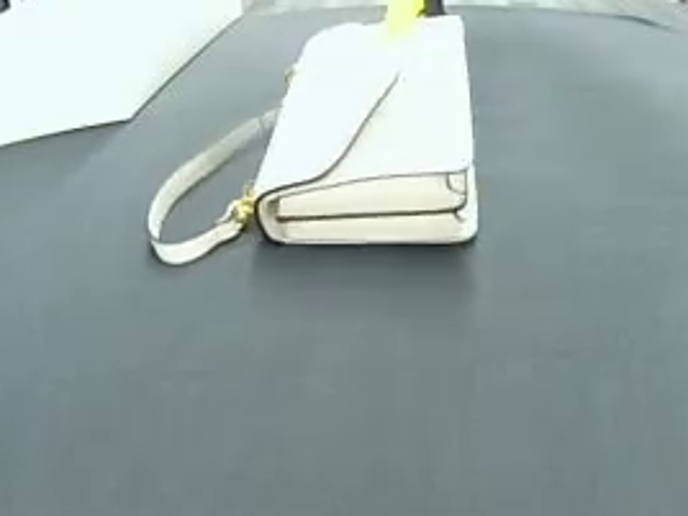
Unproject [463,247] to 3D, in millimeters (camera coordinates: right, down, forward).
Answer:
(75, -7, 341)

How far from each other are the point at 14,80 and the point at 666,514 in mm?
709

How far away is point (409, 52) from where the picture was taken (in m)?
0.389

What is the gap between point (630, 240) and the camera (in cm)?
33.5

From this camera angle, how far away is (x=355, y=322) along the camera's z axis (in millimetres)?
302

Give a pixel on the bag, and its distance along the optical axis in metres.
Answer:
(370, 134), 0.335 metres

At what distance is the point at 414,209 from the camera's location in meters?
0.317

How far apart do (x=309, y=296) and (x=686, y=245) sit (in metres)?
0.261

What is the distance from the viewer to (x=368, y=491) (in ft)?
0.735

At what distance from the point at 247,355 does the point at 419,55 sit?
0.819 feet

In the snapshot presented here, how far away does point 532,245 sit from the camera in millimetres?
338

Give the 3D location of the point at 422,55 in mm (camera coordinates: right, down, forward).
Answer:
(54, -154, 386)

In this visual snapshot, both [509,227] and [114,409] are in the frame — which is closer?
[114,409]

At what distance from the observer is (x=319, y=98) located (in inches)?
14.49

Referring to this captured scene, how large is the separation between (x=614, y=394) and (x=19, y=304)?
1.306ft

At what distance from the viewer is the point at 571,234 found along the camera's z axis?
343 millimetres

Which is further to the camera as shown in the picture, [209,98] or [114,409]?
[209,98]

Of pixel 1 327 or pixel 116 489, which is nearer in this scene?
pixel 116 489
